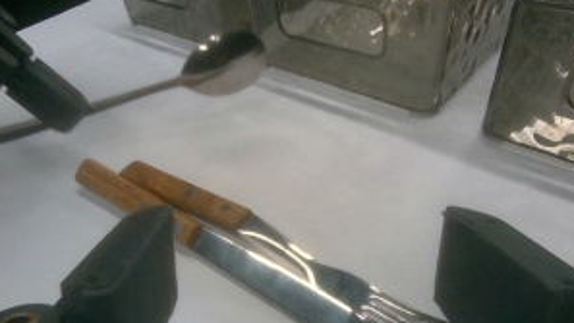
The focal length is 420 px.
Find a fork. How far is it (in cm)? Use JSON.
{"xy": [327, 296], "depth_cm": 17.6}
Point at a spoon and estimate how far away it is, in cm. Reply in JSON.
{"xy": [225, 64], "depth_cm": 23.7}
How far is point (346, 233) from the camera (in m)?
0.20
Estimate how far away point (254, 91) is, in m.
0.31
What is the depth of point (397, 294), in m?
0.18
